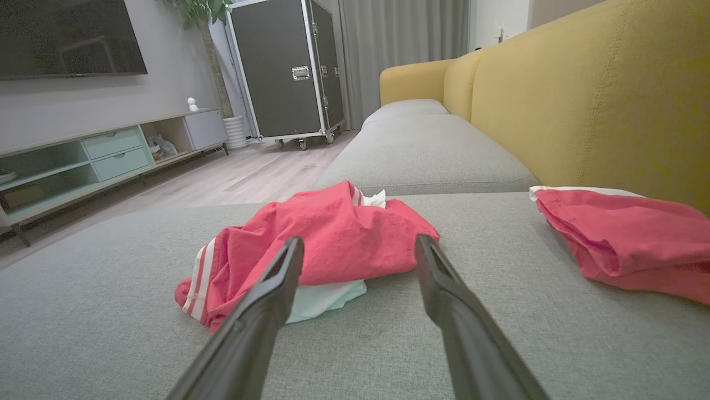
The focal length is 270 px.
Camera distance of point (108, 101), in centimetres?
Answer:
206.6 cm
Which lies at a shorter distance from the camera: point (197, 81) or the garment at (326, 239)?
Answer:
The garment at (326, 239)
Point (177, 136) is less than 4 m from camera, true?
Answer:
Yep
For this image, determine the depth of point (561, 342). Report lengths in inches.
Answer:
7.5 in
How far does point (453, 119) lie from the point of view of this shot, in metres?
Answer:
1.250 m
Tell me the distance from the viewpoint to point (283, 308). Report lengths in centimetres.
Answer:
8.4 cm
